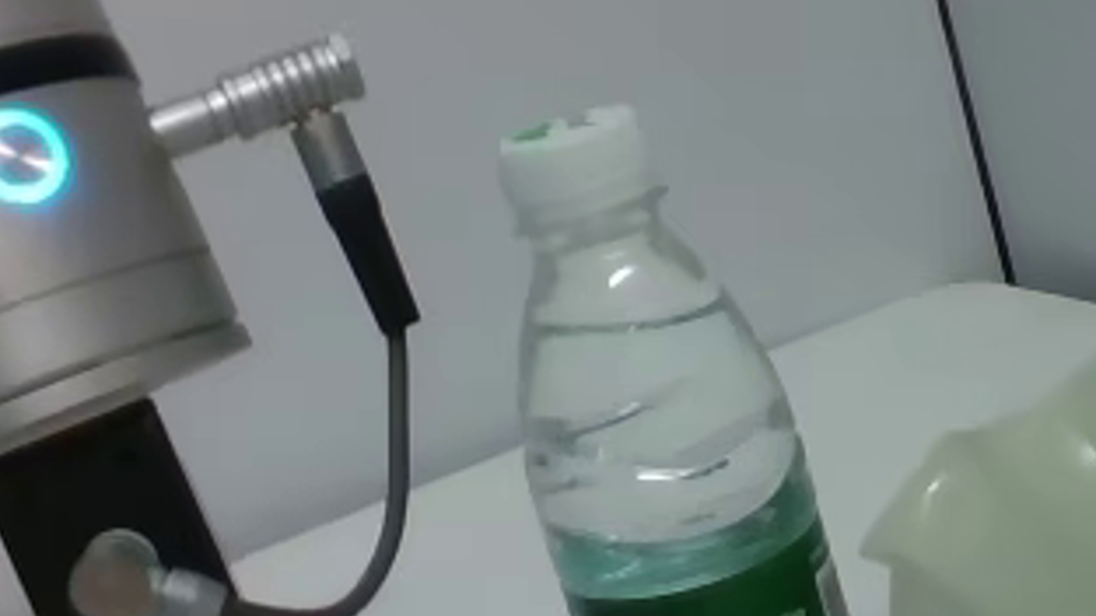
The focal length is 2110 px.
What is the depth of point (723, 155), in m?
0.90
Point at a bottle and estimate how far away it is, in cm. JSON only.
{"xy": [705, 558], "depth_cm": 44.2}
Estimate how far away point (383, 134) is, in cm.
83.7
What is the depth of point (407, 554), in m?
0.78
